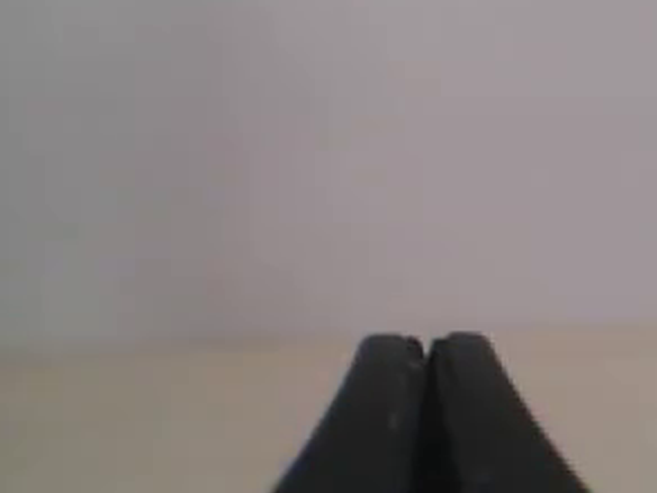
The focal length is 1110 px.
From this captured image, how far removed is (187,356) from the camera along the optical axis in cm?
81.4

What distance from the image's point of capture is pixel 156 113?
738 millimetres

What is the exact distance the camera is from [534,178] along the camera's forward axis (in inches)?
28.22

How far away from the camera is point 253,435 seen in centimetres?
70.6

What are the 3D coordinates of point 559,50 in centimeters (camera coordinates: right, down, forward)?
(14.2, -12.0, 67.0)

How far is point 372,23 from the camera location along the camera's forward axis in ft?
2.24

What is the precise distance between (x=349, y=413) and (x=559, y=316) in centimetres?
68.3

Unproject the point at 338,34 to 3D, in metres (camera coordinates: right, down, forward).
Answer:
(0.006, -0.133, 0.690)

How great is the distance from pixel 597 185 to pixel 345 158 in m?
0.17

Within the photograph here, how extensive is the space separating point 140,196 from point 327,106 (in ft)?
0.48

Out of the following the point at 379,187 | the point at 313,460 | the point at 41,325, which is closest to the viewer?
the point at 313,460

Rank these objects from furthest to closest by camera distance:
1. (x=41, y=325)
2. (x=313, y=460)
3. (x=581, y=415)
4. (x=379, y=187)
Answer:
(x=41, y=325), (x=379, y=187), (x=581, y=415), (x=313, y=460)

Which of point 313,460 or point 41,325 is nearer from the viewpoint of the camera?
point 313,460

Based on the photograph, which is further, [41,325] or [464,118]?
[41,325]

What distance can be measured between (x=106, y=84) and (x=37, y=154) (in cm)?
7.4

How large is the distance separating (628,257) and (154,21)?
347 mm

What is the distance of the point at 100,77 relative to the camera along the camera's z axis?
731 millimetres

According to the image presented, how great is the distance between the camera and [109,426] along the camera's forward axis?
738 mm

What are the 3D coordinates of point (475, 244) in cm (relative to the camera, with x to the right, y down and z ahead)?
(9.9, -0.1, 74.9)

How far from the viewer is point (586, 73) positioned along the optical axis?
674mm

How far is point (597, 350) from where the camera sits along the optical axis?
2.408ft

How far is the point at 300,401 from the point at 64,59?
0.27m
